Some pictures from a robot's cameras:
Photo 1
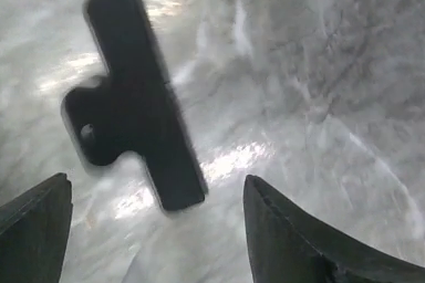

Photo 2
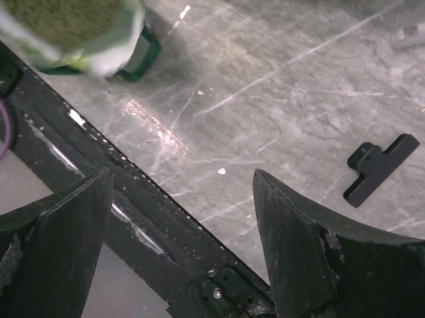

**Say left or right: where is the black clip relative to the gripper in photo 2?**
right

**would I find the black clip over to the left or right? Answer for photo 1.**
left

